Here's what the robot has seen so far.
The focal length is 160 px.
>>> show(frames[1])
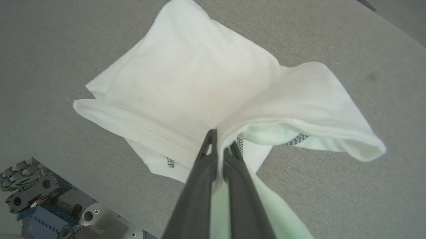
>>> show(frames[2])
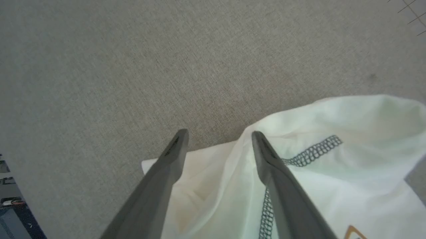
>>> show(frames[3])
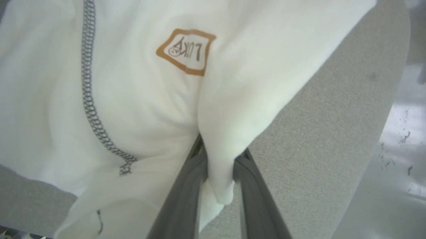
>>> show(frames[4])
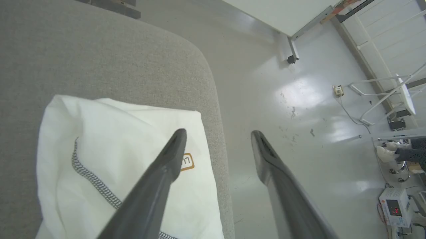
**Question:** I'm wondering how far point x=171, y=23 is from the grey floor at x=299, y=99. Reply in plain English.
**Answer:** About 95.4 cm.

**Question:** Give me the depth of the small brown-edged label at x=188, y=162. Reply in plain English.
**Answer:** Close to 20.5 cm.

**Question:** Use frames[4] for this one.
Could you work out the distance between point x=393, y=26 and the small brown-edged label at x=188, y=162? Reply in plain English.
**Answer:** 311.5 cm or so.

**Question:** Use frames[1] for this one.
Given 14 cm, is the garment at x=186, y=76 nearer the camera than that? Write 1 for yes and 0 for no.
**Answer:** 0

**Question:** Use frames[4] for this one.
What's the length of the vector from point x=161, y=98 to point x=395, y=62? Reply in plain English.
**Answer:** Around 321.4 cm.

